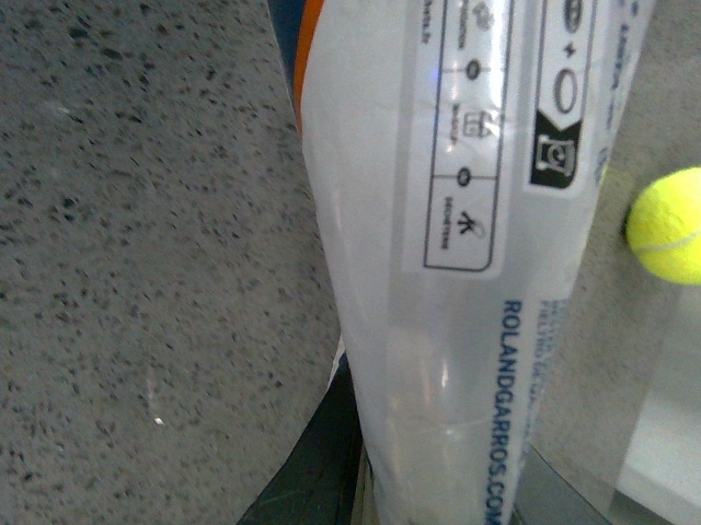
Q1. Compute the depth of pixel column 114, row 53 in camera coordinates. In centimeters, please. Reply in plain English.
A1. Measured from the camera, pixel column 114, row 53 is 11.1 cm away.

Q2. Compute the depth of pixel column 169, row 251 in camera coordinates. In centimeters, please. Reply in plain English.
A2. Measured from the camera, pixel column 169, row 251 is 12.9 cm away.

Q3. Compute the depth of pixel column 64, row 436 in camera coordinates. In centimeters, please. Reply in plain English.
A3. Measured from the camera, pixel column 64, row 436 is 12.4 cm away.

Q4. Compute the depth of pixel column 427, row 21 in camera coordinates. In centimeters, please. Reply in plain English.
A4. Measured from the camera, pixel column 427, row 21 is 5.0 cm away.

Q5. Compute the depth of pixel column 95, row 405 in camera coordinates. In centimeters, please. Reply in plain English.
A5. Measured from the camera, pixel column 95, row 405 is 12.7 cm away.

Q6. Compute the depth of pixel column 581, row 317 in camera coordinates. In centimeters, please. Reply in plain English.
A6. Measured from the camera, pixel column 581, row 317 is 27.2 cm away.

